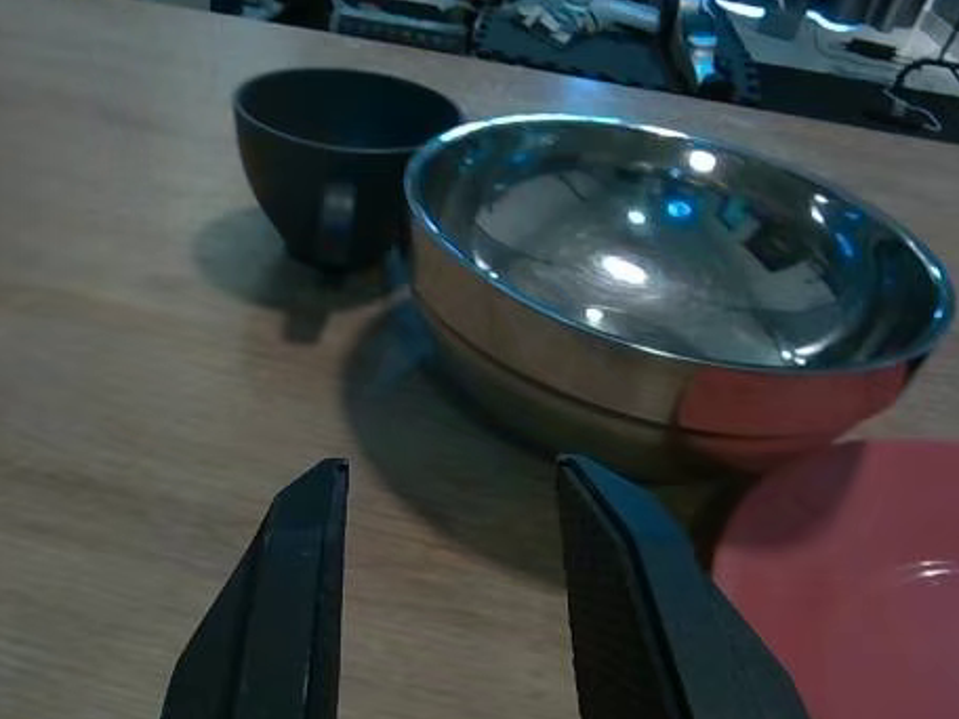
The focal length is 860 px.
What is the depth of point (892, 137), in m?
0.609
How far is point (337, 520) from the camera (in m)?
0.089
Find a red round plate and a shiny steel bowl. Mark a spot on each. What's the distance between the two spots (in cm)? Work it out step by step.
Red round plate: at (873, 562), depth: about 24.2 cm
Shiny steel bowl: at (667, 305), depth: about 32.1 cm
Difference across the image: about 8.5 cm
Depth difference = 32.1 - 24.2 = 7.9 cm
Distance = sqrt(difference across the image^2 + depth difference^2) = sqrt(8.5^2 + 7.9^2) = 11.6 cm
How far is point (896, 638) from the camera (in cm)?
22.7
